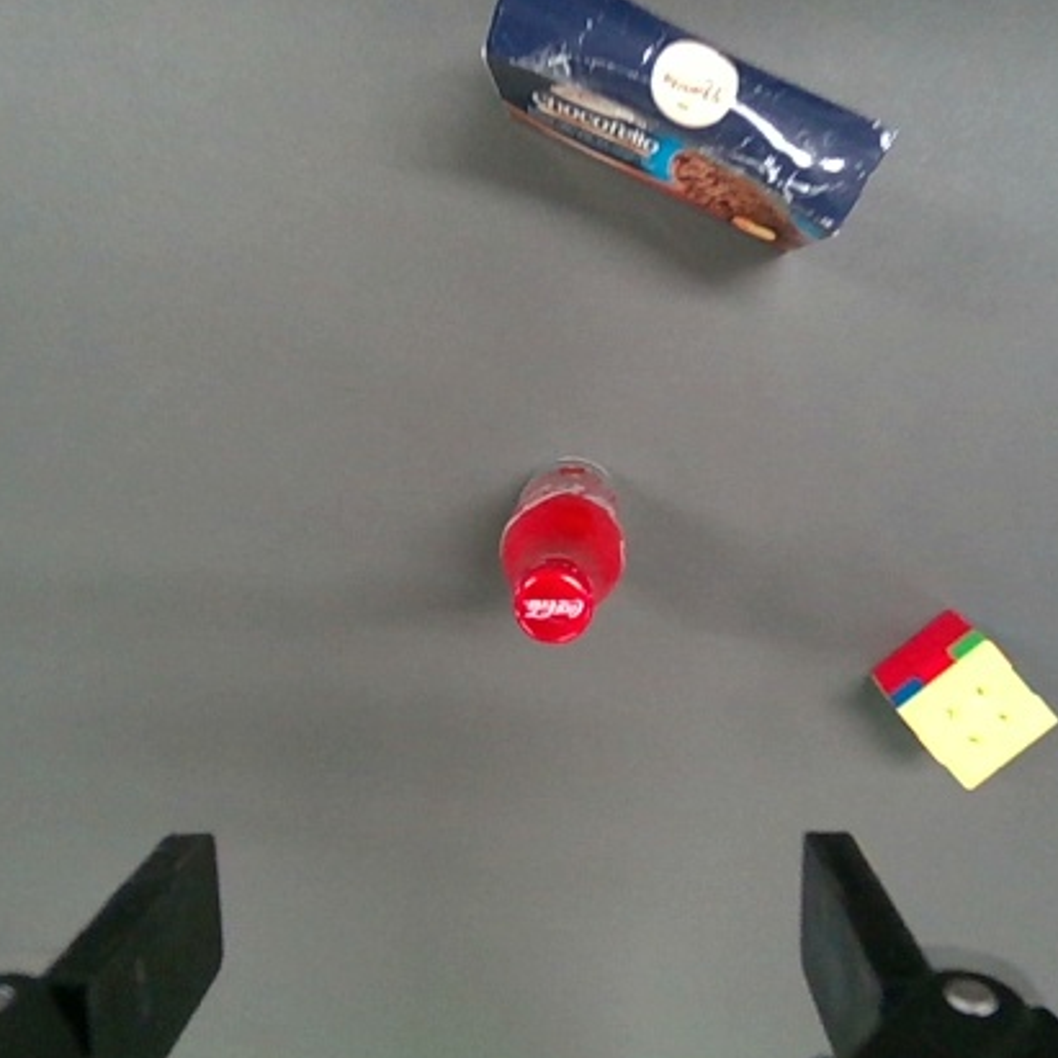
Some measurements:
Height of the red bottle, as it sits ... 18.4 centimetres
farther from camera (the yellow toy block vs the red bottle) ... the yellow toy block
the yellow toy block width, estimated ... 5.5 centimetres
